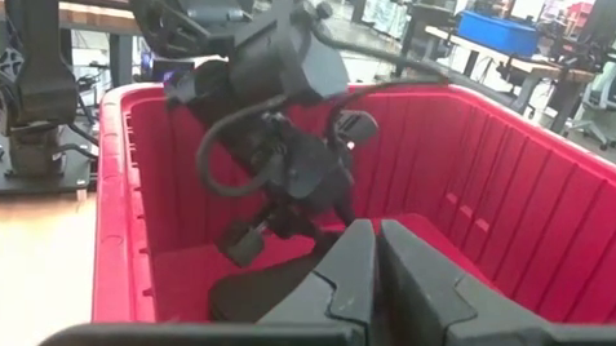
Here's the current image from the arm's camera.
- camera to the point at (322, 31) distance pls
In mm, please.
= 312
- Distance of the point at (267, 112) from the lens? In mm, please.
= 322
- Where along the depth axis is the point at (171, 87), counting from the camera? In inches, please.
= 14.7
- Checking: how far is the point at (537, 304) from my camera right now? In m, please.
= 0.465
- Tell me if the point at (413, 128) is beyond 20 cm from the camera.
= yes
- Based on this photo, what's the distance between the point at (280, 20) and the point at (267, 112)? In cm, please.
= 6.8
